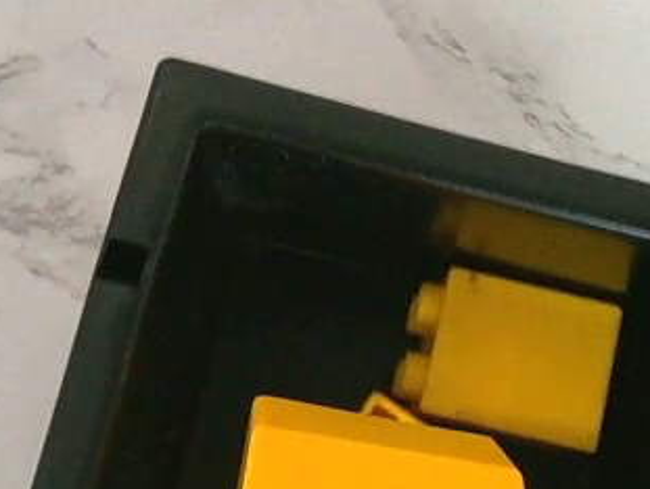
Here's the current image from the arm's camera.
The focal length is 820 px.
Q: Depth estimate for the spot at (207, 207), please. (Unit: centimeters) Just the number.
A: 15.8
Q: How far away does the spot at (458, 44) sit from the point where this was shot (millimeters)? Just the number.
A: 224
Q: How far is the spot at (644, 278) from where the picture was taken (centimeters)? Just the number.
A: 15.3
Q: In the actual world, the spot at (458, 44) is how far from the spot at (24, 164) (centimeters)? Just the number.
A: 11.9
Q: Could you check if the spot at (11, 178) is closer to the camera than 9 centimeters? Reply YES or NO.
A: NO
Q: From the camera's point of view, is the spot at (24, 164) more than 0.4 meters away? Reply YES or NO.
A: NO
